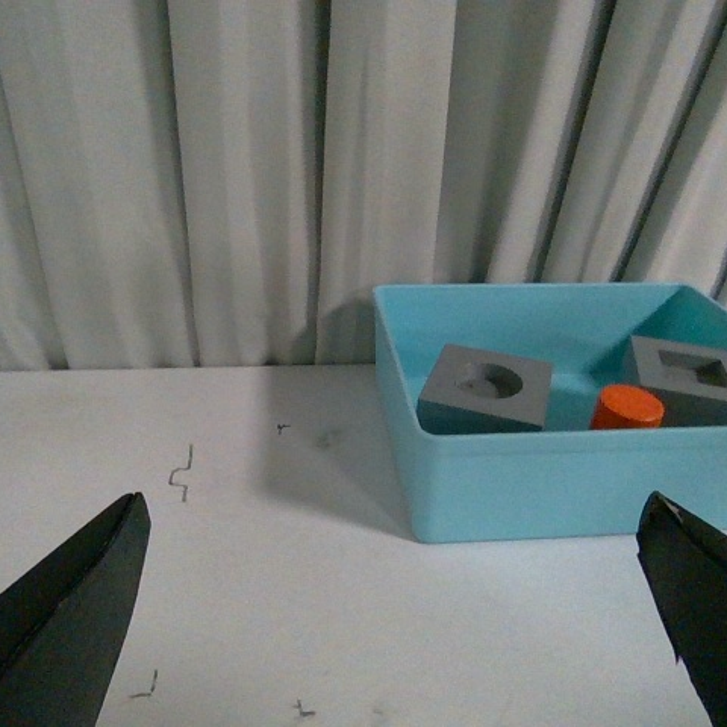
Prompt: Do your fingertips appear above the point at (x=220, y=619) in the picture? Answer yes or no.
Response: Yes.

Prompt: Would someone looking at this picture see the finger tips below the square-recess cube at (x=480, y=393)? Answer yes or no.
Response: Yes.

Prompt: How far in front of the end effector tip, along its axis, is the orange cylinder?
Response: About 28.0 cm.

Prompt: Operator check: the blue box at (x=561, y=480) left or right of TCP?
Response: Should be right.

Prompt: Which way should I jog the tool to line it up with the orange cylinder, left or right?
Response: right

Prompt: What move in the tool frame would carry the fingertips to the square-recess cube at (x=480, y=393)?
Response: You'd move 11.0 cm to the right, 17.7 cm down and 31.8 cm forward.

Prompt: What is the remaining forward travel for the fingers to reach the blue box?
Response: Something like 23.1 cm.

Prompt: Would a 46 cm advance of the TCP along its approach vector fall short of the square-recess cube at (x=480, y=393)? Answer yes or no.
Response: No.

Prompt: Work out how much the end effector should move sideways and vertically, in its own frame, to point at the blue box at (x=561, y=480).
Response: In the gripper frame, pointing the fingers straight at the blue box at (x=561, y=480) calls for a shift of 14.6 cm to the right and 19.1 cm down.

